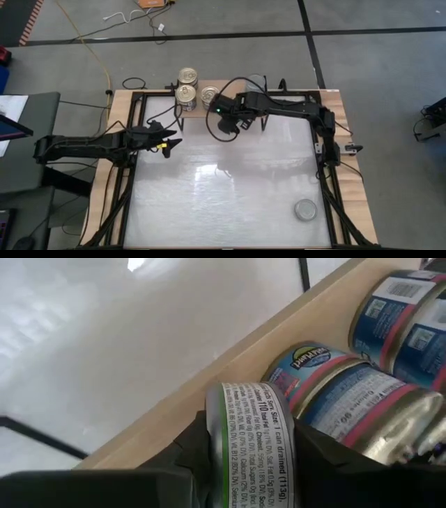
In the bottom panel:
[request] Can you tell how far the spot at (240, 286) is from the camera?
[reply] Roughly 28.3 cm.
[request] Depth to the white-and-green-labelled can at (255, 445), please.
[reply] Roughly 8.3 cm.
[request] Report the point-to-point distance between the labelled wall at (257, 421) and the white-and-green-labelled can at (255, 445).
[reply] Roughly 1.0 cm.
